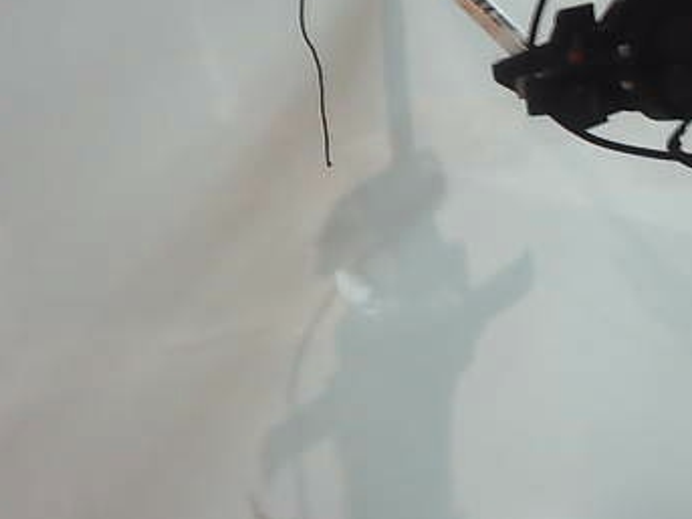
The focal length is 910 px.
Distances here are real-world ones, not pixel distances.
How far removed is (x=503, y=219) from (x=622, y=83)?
0.686 feet

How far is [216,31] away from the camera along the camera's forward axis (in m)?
0.519

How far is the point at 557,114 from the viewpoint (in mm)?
416

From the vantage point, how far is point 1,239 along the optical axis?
50.0cm

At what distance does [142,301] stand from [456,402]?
0.749ft

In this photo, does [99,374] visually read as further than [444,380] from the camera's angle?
No

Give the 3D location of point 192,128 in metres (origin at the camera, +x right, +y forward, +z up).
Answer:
(-0.087, 0.525, 0.075)

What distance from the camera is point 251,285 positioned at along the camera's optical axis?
0.559 metres

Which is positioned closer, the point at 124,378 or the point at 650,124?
the point at 124,378

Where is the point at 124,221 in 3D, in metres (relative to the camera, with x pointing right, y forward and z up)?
(-0.123, 0.522, 0.022)

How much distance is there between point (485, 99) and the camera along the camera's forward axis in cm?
59.3

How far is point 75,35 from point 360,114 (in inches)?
6.64

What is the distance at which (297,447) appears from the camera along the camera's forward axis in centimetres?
59.3

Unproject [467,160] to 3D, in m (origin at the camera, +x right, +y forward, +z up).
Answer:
(0.080, 0.597, 0.065)

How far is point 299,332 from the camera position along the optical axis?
0.577m

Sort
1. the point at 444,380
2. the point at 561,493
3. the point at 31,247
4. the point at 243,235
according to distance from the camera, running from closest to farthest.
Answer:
the point at 31,247
the point at 243,235
the point at 444,380
the point at 561,493

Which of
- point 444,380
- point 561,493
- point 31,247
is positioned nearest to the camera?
point 31,247

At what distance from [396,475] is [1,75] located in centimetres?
35.0

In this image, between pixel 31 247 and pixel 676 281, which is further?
pixel 676 281

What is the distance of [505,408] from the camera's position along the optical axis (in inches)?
25.58

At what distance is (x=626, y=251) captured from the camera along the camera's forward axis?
26.17 inches

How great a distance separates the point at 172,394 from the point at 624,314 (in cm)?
33.5

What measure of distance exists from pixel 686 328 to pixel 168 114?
0.431 m
